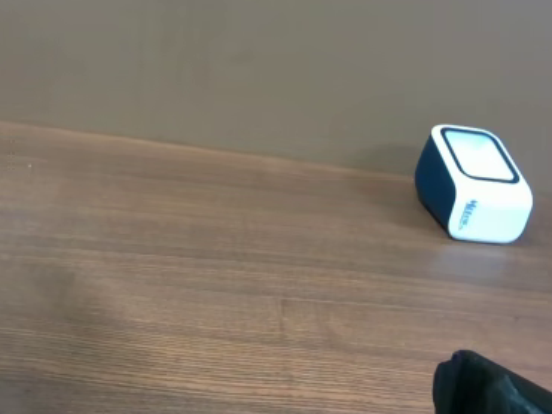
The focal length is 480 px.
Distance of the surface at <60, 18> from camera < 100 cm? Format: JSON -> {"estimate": true}
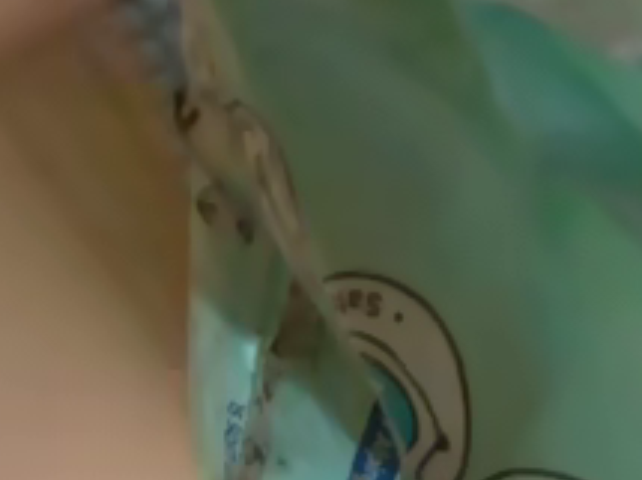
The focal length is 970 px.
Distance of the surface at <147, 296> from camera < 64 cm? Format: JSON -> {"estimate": false}
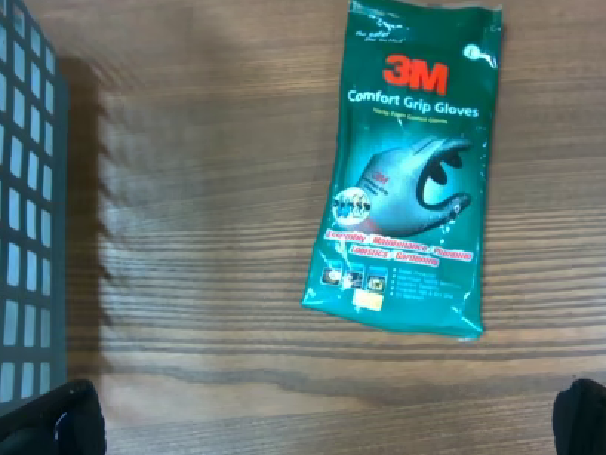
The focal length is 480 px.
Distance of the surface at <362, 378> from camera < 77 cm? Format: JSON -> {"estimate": true}
